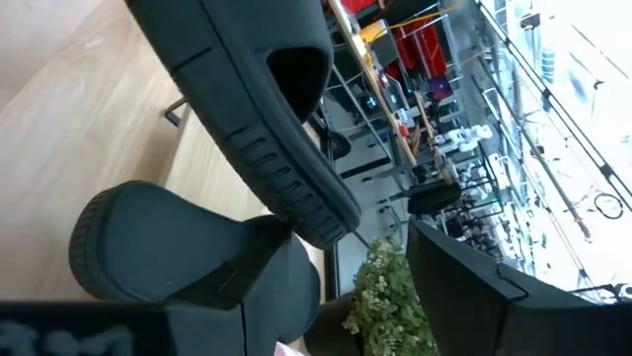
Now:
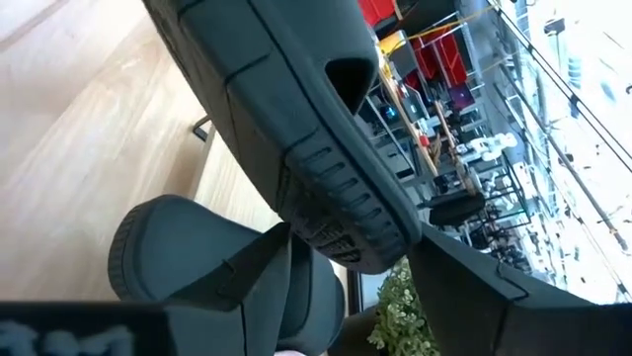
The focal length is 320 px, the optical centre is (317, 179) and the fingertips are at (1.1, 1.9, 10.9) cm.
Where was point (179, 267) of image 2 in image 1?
[147, 255]
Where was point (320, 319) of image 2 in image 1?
[296, 307]
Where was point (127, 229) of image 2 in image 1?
[90, 216]
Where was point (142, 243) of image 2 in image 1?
[107, 230]
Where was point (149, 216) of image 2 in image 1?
[115, 202]
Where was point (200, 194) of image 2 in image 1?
[172, 181]
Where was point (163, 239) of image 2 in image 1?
[130, 227]
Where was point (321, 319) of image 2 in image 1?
[296, 307]
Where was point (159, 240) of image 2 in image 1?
[125, 228]
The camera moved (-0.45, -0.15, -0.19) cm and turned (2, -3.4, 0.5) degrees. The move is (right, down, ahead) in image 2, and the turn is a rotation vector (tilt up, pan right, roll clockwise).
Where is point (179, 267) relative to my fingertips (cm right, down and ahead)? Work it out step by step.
Same point in image 1: (147, 255)
Lens distortion: small
Corrected for the turn = (147, 255) rotated by (-2, 3.4, -0.5) degrees = (170, 266)
Disparity in x = 170 - 179 = -9 px, too small to triangulate
Estimated depth: about 19.2 cm
Right of the camera = (x - centre x) * depth / focal length = (179 - 317) * 19.2 / 320 = -8.3 cm
Down from the camera = (y - centre y) * depth / focal length = (267 - 179) * 19.2 / 320 = 5.3 cm
Offset = (right, down, depth) - fingertips = (-8.3, 5.3, 19.2) - (1.1, 1.9, 10.9) = (-9.4, 3.4, 8.3) cm
Between the fingers? no
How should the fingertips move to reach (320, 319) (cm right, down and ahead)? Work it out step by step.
Same point in image 1: (296, 307)
Lens distortion: small
Corrected for the turn = (296, 307) rotated by (-2, 3.4, -0.5) degrees = (316, 320)
Disparity in x = 316 - 320 = -4 px, too small to triangulate
Estimated depth: about 25.4 cm
Right of the camera = (x - centre x) * depth / focal length = (320 - 317) * 25.4 / 320 = 0.2 cm
Down from the camera = (y - centre y) * depth / focal length = (319 - 179) * 25.4 / 320 = 11.1 cm
Offset = (right, down, depth) - fingertips = (0.2, 11.1, 25.4) - (1.1, 1.9, 10.9) = (-0.9, 9.2, 14.5) cm
Between the fingers? no
